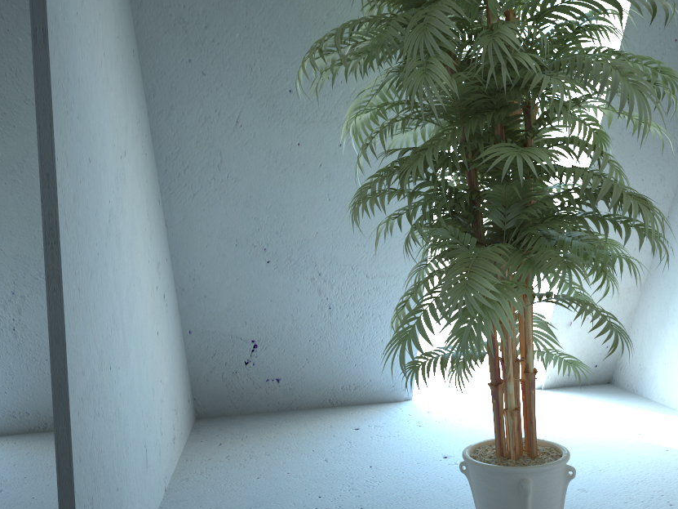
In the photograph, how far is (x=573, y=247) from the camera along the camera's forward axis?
172cm

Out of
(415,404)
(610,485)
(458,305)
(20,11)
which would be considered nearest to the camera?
(20,11)

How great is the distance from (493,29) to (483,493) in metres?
1.20

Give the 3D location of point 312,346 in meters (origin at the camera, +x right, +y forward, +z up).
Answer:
(-0.12, 3.49, -0.44)

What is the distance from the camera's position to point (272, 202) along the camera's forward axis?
2.97 meters

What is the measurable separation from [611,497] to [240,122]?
1.83 m

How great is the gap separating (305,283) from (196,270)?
483 millimetres

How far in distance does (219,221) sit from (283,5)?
0.93 meters

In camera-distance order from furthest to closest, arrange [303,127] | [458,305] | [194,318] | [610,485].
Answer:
[194,318]
[303,127]
[610,485]
[458,305]

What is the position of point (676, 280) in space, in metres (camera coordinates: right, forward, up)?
(1.52, 3.21, -0.12)

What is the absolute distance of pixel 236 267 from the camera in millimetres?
3152

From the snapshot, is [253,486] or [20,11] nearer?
[20,11]

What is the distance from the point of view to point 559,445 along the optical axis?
197cm

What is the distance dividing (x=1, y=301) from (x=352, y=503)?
1514 mm

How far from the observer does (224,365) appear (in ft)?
11.5

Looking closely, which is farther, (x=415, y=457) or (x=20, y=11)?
(x=415, y=457)

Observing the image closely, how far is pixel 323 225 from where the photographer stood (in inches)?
121

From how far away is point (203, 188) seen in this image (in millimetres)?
2894

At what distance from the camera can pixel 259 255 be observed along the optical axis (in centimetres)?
313

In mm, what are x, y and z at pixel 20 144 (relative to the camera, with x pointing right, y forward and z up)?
(-567, 1308, 197)

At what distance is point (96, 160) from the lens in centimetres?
182

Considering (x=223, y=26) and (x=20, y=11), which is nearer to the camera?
(x=20, y=11)

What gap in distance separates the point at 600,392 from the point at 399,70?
2.43 metres
